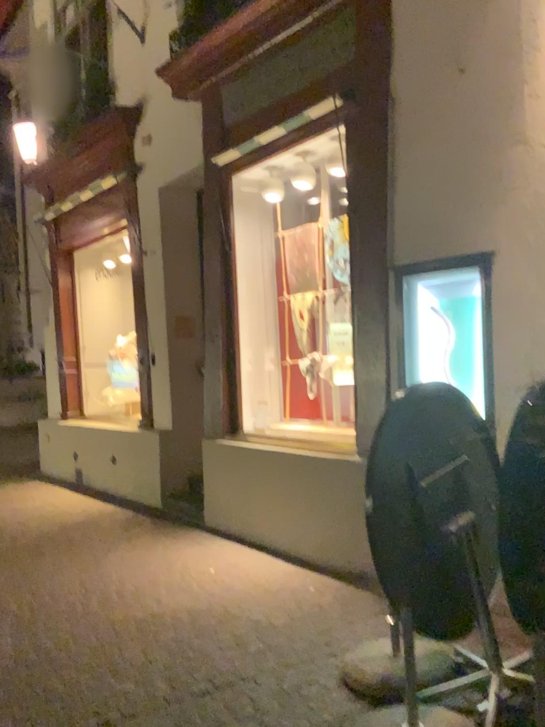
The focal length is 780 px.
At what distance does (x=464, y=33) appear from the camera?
12.8 ft

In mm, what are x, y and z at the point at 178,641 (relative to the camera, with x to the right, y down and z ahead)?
(-465, 1375, 3836)

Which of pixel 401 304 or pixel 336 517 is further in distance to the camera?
pixel 336 517

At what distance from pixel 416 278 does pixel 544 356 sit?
0.93m

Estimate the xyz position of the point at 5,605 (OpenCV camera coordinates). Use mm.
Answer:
(-1549, 1406, 4561)

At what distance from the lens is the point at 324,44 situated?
15.8 ft

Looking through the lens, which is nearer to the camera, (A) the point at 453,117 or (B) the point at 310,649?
(B) the point at 310,649

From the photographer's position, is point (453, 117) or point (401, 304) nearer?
point (453, 117)

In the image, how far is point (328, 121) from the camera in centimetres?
485

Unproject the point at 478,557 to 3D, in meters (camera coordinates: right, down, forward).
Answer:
(0.86, 0.81, 3.22)

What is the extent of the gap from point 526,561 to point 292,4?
3.66 metres

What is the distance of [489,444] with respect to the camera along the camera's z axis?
3506 millimetres

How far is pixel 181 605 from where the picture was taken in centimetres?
434

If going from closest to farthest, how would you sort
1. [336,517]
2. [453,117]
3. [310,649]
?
[310,649] → [453,117] → [336,517]

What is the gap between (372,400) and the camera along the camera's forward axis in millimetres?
4497

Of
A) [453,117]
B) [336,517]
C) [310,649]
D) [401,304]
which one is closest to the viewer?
[310,649]

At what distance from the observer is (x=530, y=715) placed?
243 cm

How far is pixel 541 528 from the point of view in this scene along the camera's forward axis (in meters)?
2.80

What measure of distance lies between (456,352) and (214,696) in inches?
81.6

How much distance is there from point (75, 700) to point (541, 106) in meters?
3.32

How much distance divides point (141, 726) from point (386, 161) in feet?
10.2

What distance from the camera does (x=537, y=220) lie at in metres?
3.60

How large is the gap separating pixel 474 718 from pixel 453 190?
248cm
